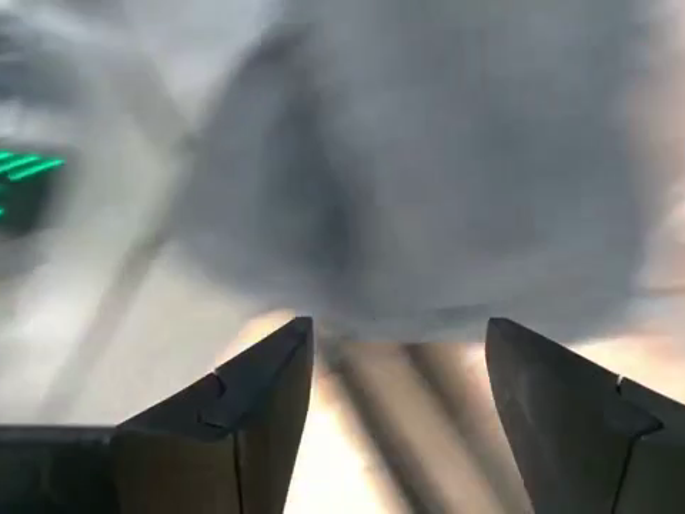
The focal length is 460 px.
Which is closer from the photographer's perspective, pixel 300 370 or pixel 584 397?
pixel 584 397

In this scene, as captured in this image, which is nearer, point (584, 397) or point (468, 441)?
point (584, 397)

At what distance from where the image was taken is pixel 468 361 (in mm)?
252

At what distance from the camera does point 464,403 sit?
251 millimetres

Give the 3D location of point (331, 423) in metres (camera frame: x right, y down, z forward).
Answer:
(-0.007, 0.107, 0.298)

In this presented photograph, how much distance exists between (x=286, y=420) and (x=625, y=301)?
18.6 cm

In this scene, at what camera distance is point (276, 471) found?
0.079m

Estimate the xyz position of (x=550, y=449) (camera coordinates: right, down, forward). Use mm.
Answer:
(34, 32, 74)

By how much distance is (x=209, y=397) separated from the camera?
0.221ft

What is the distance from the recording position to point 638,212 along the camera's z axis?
20.3cm

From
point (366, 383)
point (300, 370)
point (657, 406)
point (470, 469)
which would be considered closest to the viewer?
point (657, 406)

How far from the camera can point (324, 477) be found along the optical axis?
11.90 inches

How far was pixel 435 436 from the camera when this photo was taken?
0.258 meters

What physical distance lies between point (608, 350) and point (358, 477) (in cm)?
16.5

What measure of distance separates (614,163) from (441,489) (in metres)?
0.191

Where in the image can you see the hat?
(424,157)

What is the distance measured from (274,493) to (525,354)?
5.1cm

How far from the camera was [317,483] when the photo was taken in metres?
0.307
